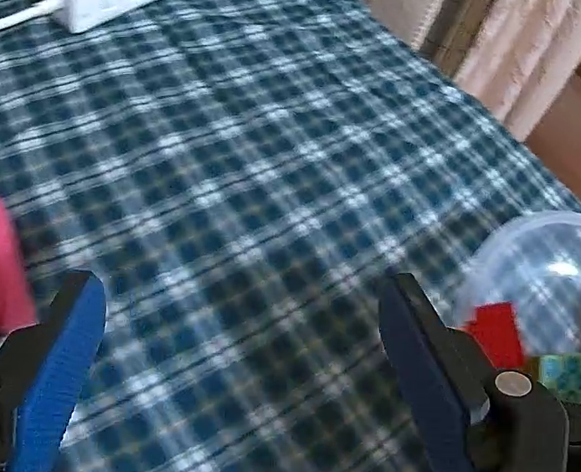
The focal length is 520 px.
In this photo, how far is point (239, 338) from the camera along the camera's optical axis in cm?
23.7

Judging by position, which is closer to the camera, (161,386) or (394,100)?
(161,386)

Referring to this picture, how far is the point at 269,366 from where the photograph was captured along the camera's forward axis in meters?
0.232

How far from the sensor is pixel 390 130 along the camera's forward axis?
0.346 m

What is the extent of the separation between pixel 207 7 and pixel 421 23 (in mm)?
291

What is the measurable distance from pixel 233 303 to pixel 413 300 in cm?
14.8

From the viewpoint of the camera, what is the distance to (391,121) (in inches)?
13.88

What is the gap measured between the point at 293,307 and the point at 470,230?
0.132 meters

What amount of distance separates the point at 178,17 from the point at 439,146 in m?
0.217

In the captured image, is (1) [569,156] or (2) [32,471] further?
(1) [569,156]

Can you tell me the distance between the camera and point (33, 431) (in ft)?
0.243

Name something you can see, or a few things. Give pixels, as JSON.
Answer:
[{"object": "clear bowl", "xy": [568, 238]}]

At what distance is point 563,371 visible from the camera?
242mm

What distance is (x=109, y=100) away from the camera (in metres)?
0.295

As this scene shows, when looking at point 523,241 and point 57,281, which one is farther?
point 523,241

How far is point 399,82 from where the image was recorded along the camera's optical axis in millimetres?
376

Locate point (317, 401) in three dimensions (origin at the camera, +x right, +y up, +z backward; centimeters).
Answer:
(1.3, -7.6, -22.9)

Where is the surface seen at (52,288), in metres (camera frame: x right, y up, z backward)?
(-0.109, -0.028, -0.222)
